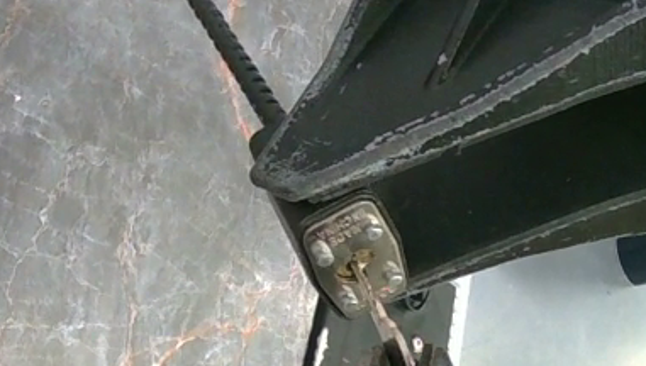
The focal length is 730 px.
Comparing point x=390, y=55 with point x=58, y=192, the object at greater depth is point x=58, y=192.
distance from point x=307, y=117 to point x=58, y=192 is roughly 0.241 meters
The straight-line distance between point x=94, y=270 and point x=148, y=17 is 0.146 meters.
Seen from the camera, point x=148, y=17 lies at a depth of 0.420 meters.
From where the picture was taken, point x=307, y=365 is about 0.423 meters away.
